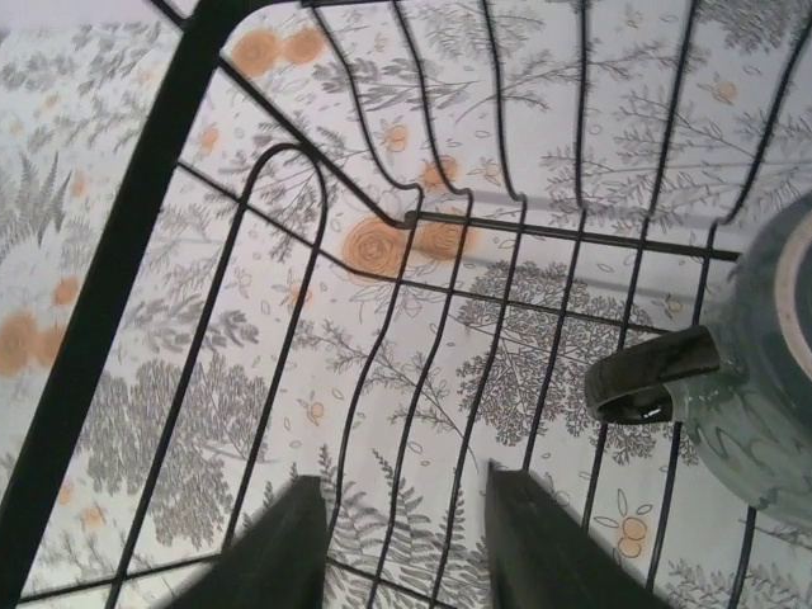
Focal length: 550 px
Q1. Is the dark green mug positioned to the left or right of the gripper in this frame?
A1. right

Q2. Is the dish rack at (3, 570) positioned to the left or right of the gripper in this frame?
A2. left

Q3. How far past the fingertips, in the pointing direction, is the dish rack, in centimetres?
A3. 2.5cm

Q4. In image space from the wrist cam, does the gripper go up or down toward the dish rack?
A4. down

